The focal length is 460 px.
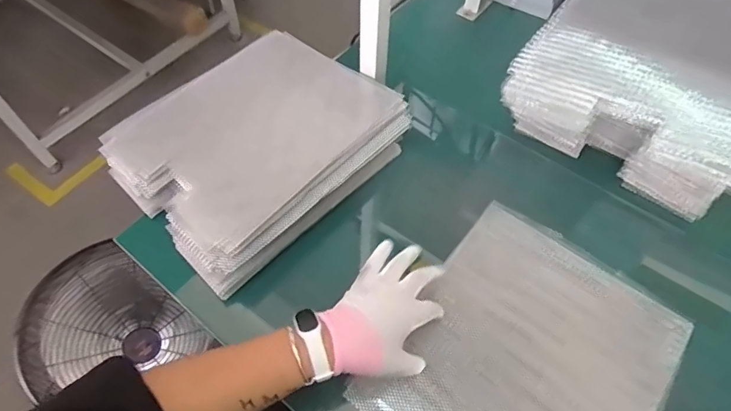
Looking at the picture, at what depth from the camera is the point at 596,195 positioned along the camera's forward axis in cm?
71.4

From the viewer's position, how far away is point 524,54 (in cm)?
60.2

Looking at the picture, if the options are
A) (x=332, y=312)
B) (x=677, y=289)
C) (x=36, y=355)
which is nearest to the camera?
(x=332, y=312)

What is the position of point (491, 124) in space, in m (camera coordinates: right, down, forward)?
(0.283, -0.185, 1.048)

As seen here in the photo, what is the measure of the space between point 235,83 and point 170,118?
0.118 meters

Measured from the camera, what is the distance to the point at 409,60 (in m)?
1.007

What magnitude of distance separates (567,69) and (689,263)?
1.109 ft

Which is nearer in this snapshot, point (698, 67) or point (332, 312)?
point (332, 312)

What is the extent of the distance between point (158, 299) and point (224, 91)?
1.740 ft

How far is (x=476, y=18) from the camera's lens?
3.033 feet

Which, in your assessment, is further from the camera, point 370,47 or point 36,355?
point 36,355

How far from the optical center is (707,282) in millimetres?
655

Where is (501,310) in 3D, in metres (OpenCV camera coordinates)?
(0.210, 0.163, 0.724)

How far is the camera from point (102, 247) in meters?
0.925

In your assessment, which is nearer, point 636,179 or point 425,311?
point 425,311

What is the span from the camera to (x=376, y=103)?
657mm

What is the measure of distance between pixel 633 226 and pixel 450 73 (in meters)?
0.506

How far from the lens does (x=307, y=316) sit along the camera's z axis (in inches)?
18.41

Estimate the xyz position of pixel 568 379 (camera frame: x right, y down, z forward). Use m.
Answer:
(0.296, 0.255, 0.685)

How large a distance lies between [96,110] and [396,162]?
48.34 inches

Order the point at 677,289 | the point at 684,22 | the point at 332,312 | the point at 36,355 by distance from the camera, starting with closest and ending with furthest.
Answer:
1. the point at 332,312
2. the point at 684,22
3. the point at 677,289
4. the point at 36,355

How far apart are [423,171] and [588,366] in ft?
1.788

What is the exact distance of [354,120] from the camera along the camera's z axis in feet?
2.142
